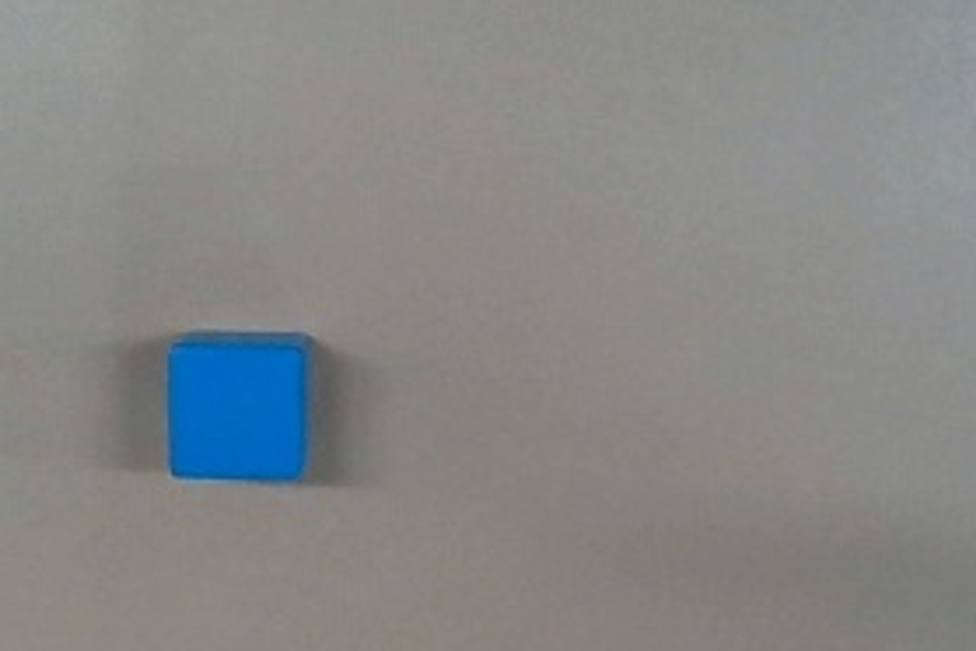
- I'm wondering whether the blue block at (x=236, y=390) is less wide than 7 cm. Answer yes or no.
- yes
